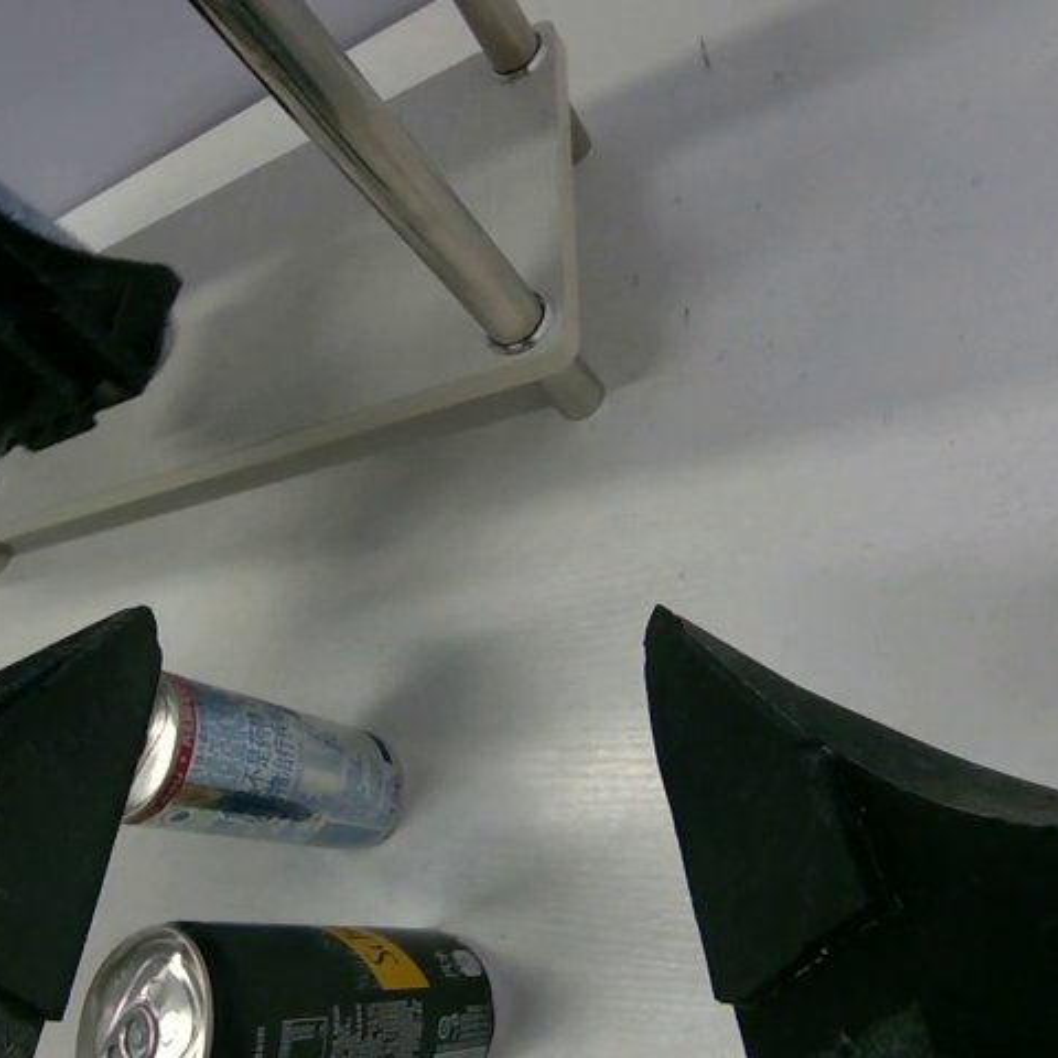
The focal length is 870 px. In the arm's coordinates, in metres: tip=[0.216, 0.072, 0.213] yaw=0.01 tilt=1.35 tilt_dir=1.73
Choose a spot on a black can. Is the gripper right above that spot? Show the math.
Black can: at (192, 990)
Where the gripper would land: (739, 779)
Offset right in the image ≈ -0.108 m
Offset up in the image ≈ -0.063 m
Image right, in the arm's axes = (cos(yaw), sin(yaw)) = (cos(0.01), sin(0.01)) = (1.000, 0.010)
Image up, in the arm's axes = (-sin(yaw), cos(yaw)) = (-0.010, 1.000)
Move = offset right × image right + offset up × image up = -0.108 × (1.000, 0.010) + (-0.063) × (-0.010, 1.000) = (-0.107, -0.064) m
New position = tip + move = (0.216, 0.072) + (-0.107, -0.064) = (0.109, 0.008) m
Length of the move = √((-0.107)² + (-0.064)²) = 0.125 m
Lined up (within 0.02 m)? 0.125 ≥ 0.02, so no
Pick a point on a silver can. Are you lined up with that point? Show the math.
Silver can: at (236, 765)
Where the gripper would land: (739, 779)
Offset right in the image ≈ -0.144 m
Offset up in the image ≈ 0.003 m
Image right, in the arm's axes = (cos(yaw), sin(yaw)) = (cos(0.01), sin(0.01)) = (1.000, 0.010)
Image up, in the arm's axes = (-sin(yaw), cos(yaw)) = (-0.010, 1.000)
Move = offset right × image right + offset up × image up = -0.144 × (1.000, 0.010) + 0.003 × (-0.010, 1.000) = (-0.144, 0.002) m
New position = tip + move = (0.216, 0.072) + (-0.144, 0.002) = (0.072, 0.074) m
Length of the move = √((-0.144)² + 0.002²) = 0.144 m
Lined up (within 0.02 m)? 0.144 ≥ 0.02, so no
